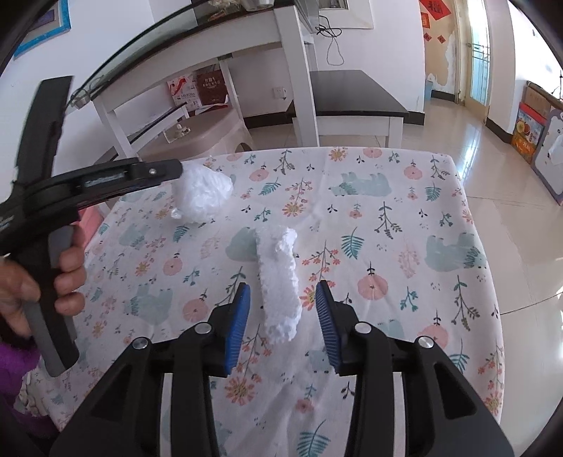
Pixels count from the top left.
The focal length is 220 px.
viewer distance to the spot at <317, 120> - 18in
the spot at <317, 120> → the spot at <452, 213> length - 16in
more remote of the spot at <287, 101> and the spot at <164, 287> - the spot at <287, 101>
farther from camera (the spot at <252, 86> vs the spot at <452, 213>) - the spot at <252, 86>
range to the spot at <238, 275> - 7in
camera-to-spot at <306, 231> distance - 7in
